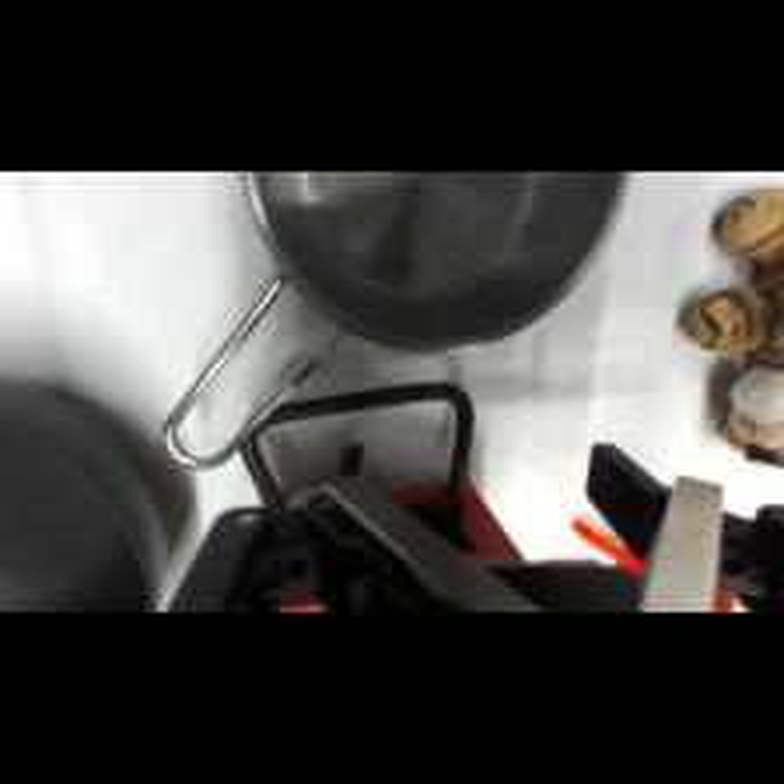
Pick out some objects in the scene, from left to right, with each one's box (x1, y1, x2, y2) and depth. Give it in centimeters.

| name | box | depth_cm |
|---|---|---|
| black pan | [0, 385, 164, 612] | 22.2 |
| stainless steel pot | [164, 172, 626, 469] | 19.6 |
| orange plastic object | [574, 522, 735, 616] | 24.8 |
| tiger plush toy | [690, 189, 784, 469] | 19.8 |

